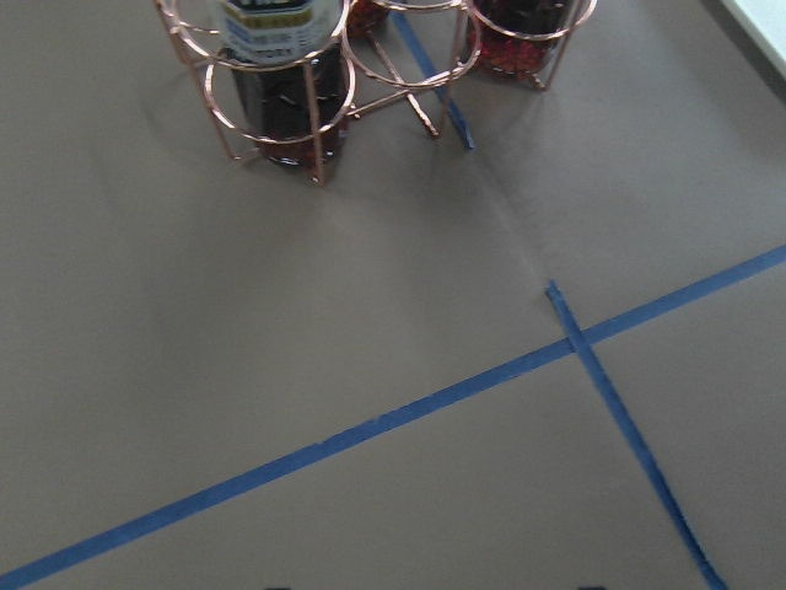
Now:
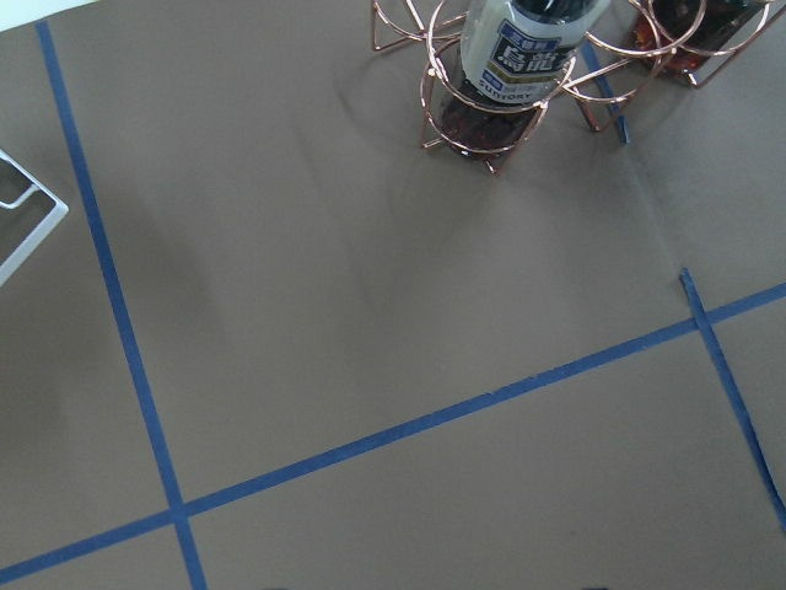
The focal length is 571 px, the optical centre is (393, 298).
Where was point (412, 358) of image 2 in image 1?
[214, 407]
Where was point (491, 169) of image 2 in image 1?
[316, 179]
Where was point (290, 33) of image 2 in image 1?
[91, 52]
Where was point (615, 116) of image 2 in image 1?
[456, 121]
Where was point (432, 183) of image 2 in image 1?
[248, 199]
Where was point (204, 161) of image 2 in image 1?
out of view
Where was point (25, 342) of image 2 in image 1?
out of view
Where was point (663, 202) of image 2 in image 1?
[520, 208]
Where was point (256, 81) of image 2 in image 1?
[45, 101]
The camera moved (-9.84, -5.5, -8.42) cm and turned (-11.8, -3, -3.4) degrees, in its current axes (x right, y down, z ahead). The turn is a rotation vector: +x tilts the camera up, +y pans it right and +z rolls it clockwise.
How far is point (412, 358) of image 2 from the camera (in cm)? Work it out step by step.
Same point in image 1: (214, 407)
Lens distortion: small
With the camera's turn undone = (214, 407) rotated by (11.8, 3, 3.4) degrees = (246, 278)
Shift in x = 246 - 412 = -166 px
Pixels from centre = 246 - 393 = -147 px
Depth = (focal length * move right - pixels from centre * move ahead) / shift = (571 * (-9.84) - (-147) * (-8.42)) / (-166) = (-5618.64 - 1237.74) / (-166) = -6856.38 / (-166) = 41.3 cm
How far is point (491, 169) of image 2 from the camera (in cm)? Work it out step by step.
Same point in image 1: (316, 179)
Lens distortion: small
With the camera's turn undone = (316, 179) rotated by (11.8, 3, 3.4) degrees = (353, 46)
Shift in x = 353 - 491 = -138 px
Pixels from centre = 353 - 393 = -40 px
Depth = (focal length * move right - pixels from centre * move ahead) / shift = (571 * (-9.84) - (-40) * (-8.42)) / (-138) = (-5618.64 - 336.8) / (-138) = -5955.44 / (-138) = 43.2 cm
